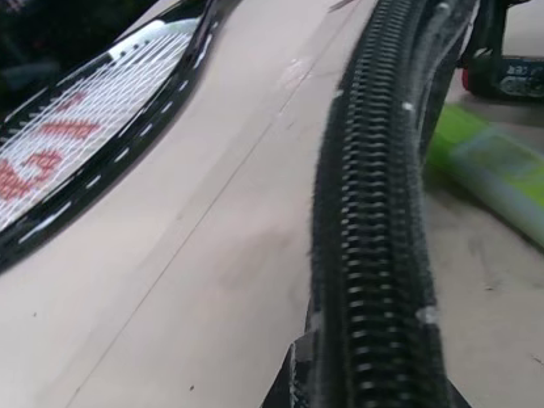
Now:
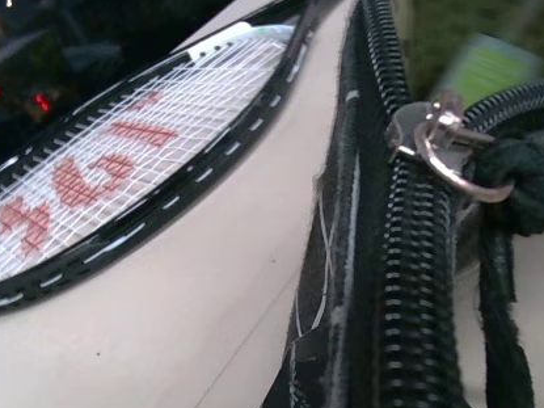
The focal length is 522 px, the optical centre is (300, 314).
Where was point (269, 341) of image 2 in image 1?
[176, 277]
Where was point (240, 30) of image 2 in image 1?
[155, 28]
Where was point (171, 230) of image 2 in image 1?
[97, 206]
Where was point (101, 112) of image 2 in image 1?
[32, 115]
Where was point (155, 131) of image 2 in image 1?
[80, 126]
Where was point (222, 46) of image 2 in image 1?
[139, 44]
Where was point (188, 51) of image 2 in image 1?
[109, 52]
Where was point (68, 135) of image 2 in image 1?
[2, 140]
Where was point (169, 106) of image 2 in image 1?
[93, 103]
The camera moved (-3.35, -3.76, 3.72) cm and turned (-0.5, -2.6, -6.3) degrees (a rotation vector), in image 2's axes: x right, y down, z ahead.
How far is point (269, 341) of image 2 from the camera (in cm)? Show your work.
In image 1: (176, 277)
Lens distortion: small
With the camera's turn undone = (176, 277) rotated by (0.5, 2.6, 6.3) degrees = (206, 261)
Parallax in y = 261 − 341 = -80 px
Pixels from centre = 261 − 314 = -53 px
Depth = (focal length × move down − pixels from centre × move ahead) ÷ parallax = (522 × (-3.76) − (-53) × 3.72) ÷ (-80) = (-1962.72 − (-197.16)) ÷ (-80) = -1765.56 ÷ (-80) = 22.1 cm
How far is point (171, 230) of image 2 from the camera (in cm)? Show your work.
In image 1: (97, 206)
Lens distortion: small
With the camera's turn undone = (97, 206) rotated by (0.5, 2.6, 6.3) degrees = (136, 183)
Parallax in y = 183 − 230 = -47 px
Pixels from centre = 183 − 314 = -131 px
Depth = (focal length × move down − pixels from centre × move ahead) ÷ parallax = (522 × (-3.76) − (-131) × 3.72) ÷ (-47) = (-1962.72 − (-487.32)) ÷ (-47) = -1475.4 ÷ (-47) = 31.4 cm
